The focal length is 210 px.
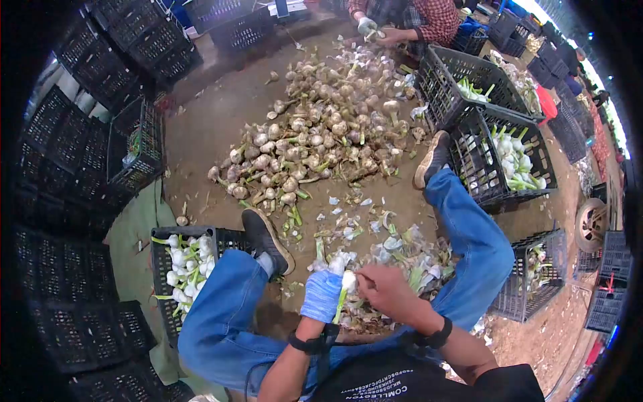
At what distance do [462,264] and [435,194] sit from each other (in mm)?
286

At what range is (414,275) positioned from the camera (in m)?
0.591

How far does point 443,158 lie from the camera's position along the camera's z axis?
641mm

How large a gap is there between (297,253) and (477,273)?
56.6 cm

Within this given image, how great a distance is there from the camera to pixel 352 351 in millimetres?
400

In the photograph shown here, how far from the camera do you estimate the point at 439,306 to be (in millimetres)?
390

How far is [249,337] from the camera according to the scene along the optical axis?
0.341m

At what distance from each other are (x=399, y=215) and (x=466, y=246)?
27.8 centimetres

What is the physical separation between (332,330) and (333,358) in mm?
104

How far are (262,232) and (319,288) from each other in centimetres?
38.0

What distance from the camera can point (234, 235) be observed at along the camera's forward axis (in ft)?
2.037

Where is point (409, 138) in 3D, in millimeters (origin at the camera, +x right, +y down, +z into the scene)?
(341, -278, 758)

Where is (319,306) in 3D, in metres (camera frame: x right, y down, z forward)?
(-0.010, 0.176, 0.330)

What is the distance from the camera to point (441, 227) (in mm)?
631

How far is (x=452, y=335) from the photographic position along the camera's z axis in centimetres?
26.9

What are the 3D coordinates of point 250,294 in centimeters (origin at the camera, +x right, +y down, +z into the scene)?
(-19.3, 22.7, 46.8)

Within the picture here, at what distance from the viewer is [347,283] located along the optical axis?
0.352 metres
